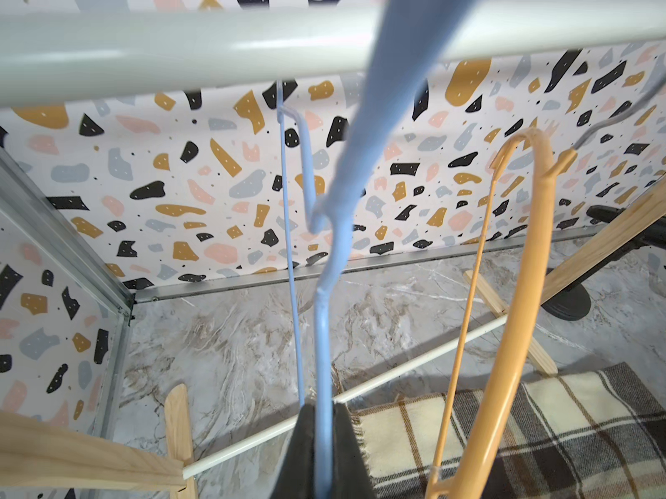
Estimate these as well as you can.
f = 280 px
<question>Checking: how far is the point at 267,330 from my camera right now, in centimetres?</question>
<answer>48.3</answer>
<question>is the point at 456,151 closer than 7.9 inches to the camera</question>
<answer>no</answer>
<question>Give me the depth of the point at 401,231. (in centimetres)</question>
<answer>57.8</answer>
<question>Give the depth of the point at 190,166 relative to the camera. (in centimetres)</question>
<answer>35.8</answer>
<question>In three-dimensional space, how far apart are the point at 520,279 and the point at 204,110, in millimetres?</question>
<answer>329</answer>
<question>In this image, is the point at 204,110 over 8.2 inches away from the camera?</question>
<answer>yes</answer>
